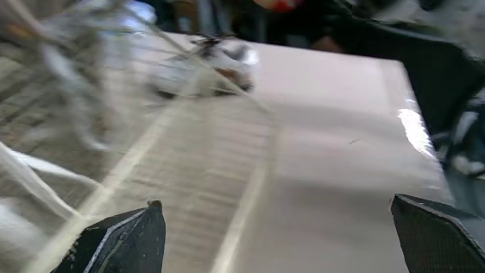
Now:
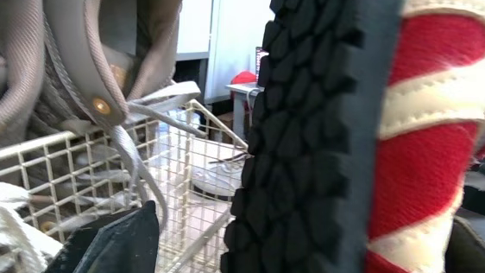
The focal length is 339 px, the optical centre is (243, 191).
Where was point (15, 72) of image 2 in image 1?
out of view
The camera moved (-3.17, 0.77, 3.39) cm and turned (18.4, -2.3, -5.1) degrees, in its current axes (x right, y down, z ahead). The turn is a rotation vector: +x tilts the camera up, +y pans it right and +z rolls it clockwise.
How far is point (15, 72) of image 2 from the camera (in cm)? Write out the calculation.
Match in image 1: out of view, so can't triangulate
Estimated depth ≈ 12.9 cm
